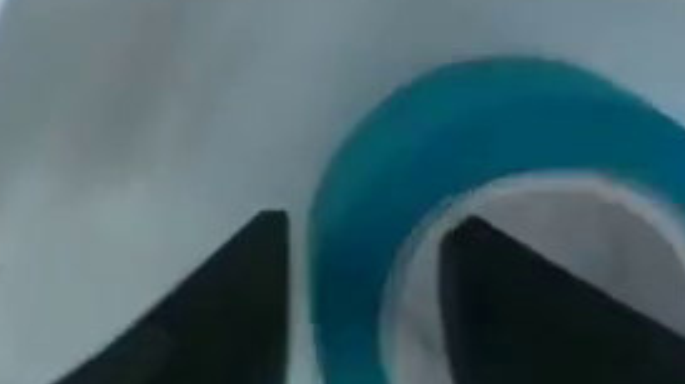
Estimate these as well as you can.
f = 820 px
- farther target (the point at [462, 169], the point at [249, 151]): The point at [249, 151]
- range to the point at [176, 199]: 13.1 cm
- lens-to-point at [154, 64] distance: 12.2 cm
- the point at [653, 257] distance from lens: 11.4 cm
- distance camera to the point at [23, 365]: 14.2 cm
